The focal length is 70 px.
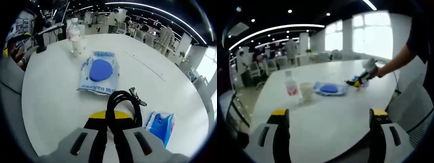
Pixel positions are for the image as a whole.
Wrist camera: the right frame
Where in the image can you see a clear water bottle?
(291, 85)

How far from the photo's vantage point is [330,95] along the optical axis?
1.327 ft

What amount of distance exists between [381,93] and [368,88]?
110 millimetres

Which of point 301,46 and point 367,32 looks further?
point 301,46

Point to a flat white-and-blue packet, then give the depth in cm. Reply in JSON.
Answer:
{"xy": [330, 88], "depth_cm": 44.5}

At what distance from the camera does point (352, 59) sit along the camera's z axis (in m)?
1.929

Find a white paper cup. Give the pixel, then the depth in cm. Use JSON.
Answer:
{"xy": [306, 90], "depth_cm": 32.7}

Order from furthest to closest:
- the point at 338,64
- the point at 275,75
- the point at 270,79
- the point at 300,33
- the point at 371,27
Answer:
the point at 300,33, the point at 371,27, the point at 338,64, the point at 275,75, the point at 270,79

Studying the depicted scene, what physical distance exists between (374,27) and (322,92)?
287.3 cm

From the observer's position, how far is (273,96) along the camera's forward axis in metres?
0.362

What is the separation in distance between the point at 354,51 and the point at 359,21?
1416 mm

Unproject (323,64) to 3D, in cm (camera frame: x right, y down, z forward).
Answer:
(-7.9, -25.8, 117.8)

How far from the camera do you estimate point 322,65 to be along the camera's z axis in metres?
1.079

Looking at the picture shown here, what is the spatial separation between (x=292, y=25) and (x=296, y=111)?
185.22 inches

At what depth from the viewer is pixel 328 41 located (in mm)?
4226

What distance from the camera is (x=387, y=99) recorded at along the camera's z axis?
12.86 inches

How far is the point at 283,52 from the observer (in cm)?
257.0

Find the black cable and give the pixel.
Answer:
(350, 82)

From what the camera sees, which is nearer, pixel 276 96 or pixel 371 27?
pixel 276 96

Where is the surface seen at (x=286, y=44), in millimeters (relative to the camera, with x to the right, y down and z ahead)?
(-1559, -1340, 2153)

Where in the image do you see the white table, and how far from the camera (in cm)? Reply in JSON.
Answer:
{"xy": [329, 118], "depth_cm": 25.7}

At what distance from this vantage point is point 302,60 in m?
3.078
